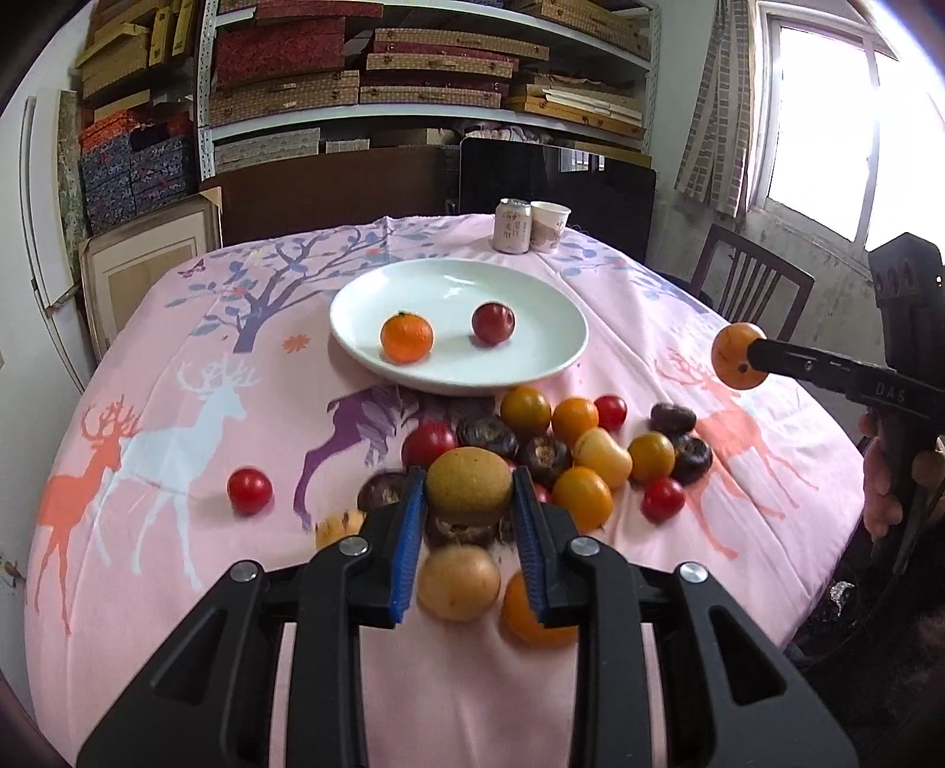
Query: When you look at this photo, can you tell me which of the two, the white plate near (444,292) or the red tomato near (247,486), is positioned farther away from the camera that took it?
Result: Probably the white plate.
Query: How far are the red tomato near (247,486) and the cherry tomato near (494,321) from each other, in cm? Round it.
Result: That's roughly 25 cm.
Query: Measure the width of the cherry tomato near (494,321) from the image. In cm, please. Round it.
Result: Just about 4 cm.
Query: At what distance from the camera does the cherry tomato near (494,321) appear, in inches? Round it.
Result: That's 13 in.
